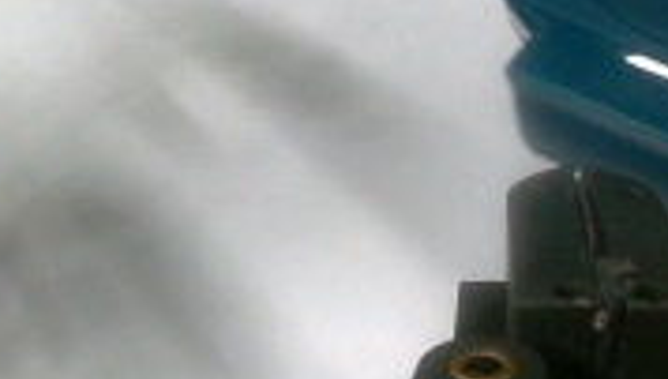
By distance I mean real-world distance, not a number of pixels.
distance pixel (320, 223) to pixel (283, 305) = 1.0 inches
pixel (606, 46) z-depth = 4.6 inches
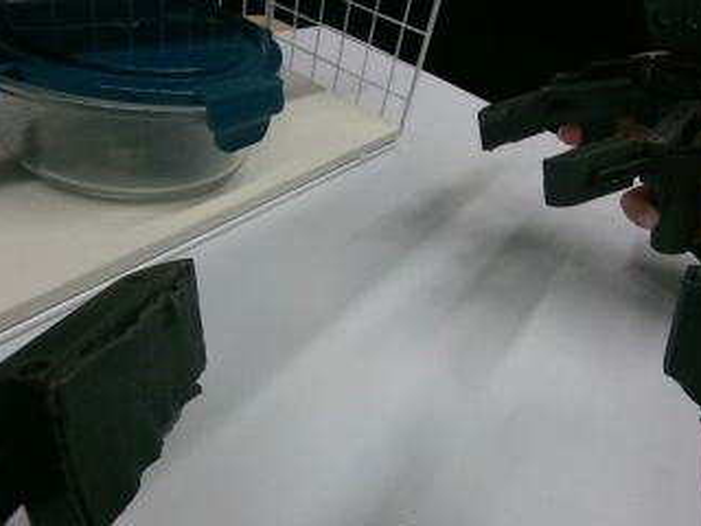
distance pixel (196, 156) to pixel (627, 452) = 10.0 inches
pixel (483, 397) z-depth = 8.7 inches
